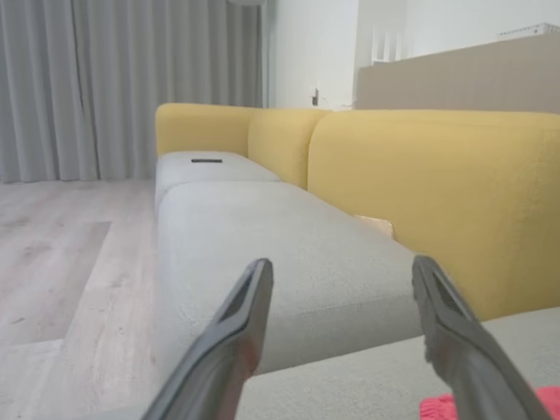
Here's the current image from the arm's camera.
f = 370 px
foreground pick, the surface at (135, 361) vs the surface at (502, 217) ... The surface at (502, 217)
viewer distance to the surface at (183, 241) ... 87 centimeters
camera range gap the surface at (105, 144) over the surface at (105, 298) ... 211 centimeters
